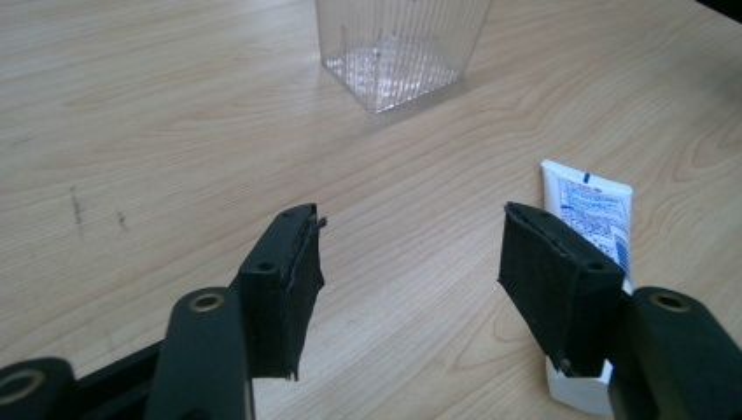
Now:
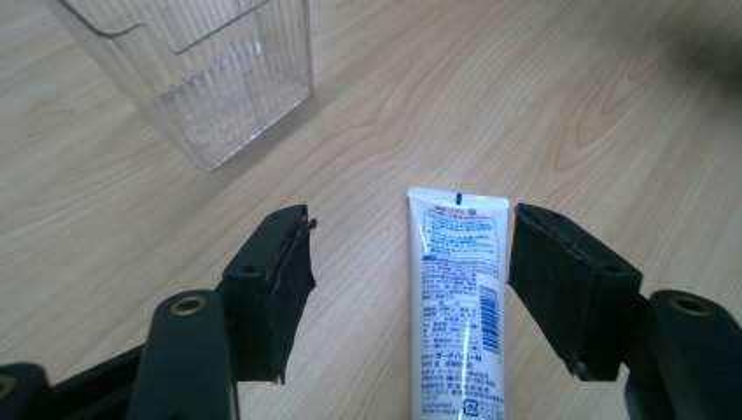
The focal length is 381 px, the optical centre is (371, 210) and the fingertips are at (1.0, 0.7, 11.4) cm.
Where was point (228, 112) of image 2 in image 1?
[392, 76]
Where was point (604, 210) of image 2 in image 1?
[719, 221]
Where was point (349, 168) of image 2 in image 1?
[490, 137]
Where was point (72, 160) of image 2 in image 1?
[266, 82]
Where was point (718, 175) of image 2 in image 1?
out of view
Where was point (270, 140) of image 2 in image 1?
[425, 103]
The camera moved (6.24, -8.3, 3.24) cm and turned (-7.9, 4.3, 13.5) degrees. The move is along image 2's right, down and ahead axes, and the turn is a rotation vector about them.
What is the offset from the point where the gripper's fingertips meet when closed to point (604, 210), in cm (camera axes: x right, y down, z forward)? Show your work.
Same point in image 1: (719, 221)
Lens distortion: small
Corrected for the turn = (719, 221) rotated by (7.9, -4.3, -13.5) degrees = (663, 95)
Disparity in y = 95 - 210 = -115 px
Pixels from centre = 95 - 210 = -115 px
Depth = (focal length * move down - pixels from centre * move ahead) / disparity = (381 * (-8.3) - (-115) * 3.24) / (-115) = (-3162.3 - (-372.6)) / (-115) = -2789.7 / (-115) = 24.3 cm
Right of the camera = (x - centre x) * depth / focal length = (604 - 371) * 24.3 / 381 = 14.9 cm
Down from the camera = (y - centre y) * depth / focal length = (210 - 210) * 24.3 / 381 = 0.0 cm
Offset = (right, down, depth) - fingertips = (14.9, 0.0, 24.3) - (1.0, 0.7, 11.4) = (13.9, -0.7, 12.9) cm
Would closing now pinch that exact spot? no
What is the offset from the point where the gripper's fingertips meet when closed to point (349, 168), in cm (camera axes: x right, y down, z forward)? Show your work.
Same point in image 1: (490, 137)
Lens distortion: small
Corrected for the turn = (490, 137) rotated by (7.9, -4.3, -13.5) degrees = (437, 60)
Disparity in y = 60 - 168 = -108 px
Pixels from centre = 60 - 210 = -150 px
Depth = (focal length * move down - pixels from centre * move ahead) / disparity = (381 * (-8.3) - (-150) * 3.24) / (-108) = (-3162.3 - (-486)) / (-108) = -2676.3 / (-108) = 24.8 cm
Right of the camera = (x - centre x) * depth / focal length = (349 - 371) * 24.8 / 381 = -1.4 cm
Down from the camera = (y - centre y) * depth / focal length = (168 - 210) * 24.8 / 381 = -2.7 cm
Offset = (right, down, depth) - fingertips = (-1.4, -2.7, 24.8) - (1.0, 0.7, 11.4) = (-2.4, -3.4, 13.4) cm
Would closing now pinch that exact spot? no
